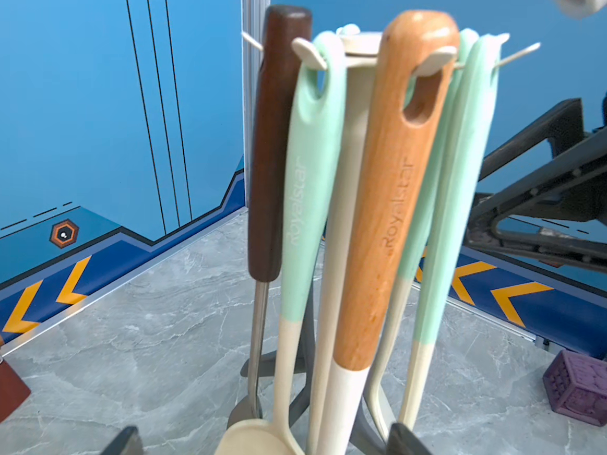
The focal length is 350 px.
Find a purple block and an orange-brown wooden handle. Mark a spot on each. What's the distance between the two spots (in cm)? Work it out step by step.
Purple block: at (585, 390), depth ≈ 42.9 cm
Orange-brown wooden handle: at (400, 129), depth ≈ 10.7 cm
Gap in the image plane ≈ 40.3 cm
Depth gap = 42.9 - 10.7 = 32.2 cm
Distance = √(gap in the image plane² + depth gap²) = √(40.3² + 32.2²) = 51.6 cm
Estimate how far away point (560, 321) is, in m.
0.59
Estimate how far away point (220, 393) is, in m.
0.47
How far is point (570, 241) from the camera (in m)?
0.16
